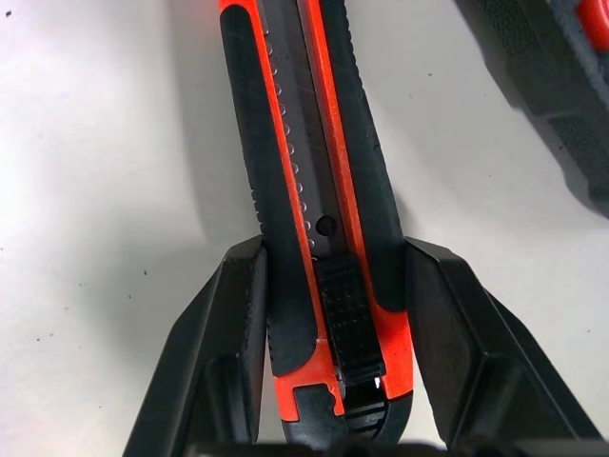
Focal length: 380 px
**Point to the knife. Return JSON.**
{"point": [314, 190]}

